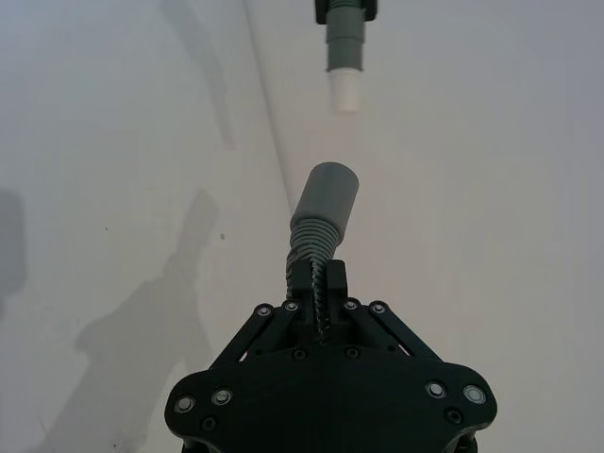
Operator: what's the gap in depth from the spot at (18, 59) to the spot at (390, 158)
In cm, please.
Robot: It's 26.6 centimetres deeper.
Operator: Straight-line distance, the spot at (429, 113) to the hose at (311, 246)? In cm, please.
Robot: About 36.4 centimetres.
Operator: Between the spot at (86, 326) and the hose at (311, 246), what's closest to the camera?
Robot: The hose at (311, 246) sits closer.
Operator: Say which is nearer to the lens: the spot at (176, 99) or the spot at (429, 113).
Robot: Closer: the spot at (176, 99)
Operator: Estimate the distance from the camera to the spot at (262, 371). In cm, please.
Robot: That's 11.1 centimetres.
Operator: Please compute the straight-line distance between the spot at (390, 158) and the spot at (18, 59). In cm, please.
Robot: The distance is about 38.9 centimetres.
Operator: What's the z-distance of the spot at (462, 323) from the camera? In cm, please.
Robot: 42.5 centimetres.
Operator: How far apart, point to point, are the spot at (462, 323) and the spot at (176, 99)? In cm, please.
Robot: Looks like 38.1 centimetres.
